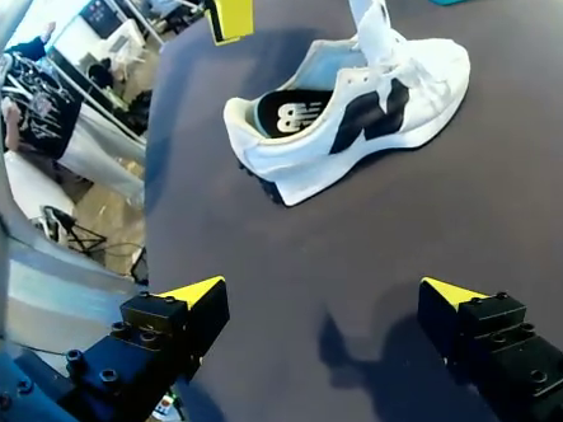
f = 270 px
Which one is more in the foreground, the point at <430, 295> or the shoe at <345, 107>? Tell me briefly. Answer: Closer: the point at <430, 295>
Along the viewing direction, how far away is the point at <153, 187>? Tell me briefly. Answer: That's 43.3cm.
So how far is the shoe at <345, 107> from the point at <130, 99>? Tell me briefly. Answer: Straight line: 353.6cm.
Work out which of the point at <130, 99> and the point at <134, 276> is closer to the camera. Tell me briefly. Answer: Closer: the point at <134, 276>
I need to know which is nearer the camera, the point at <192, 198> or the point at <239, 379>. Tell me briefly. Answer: Pretty sure it's the point at <239, 379>.
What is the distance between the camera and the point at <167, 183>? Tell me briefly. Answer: 41.7cm or so.
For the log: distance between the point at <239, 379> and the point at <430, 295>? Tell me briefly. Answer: 25.4cm or so.
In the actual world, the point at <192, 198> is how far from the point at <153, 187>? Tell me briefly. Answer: Straight line: 11.4cm.
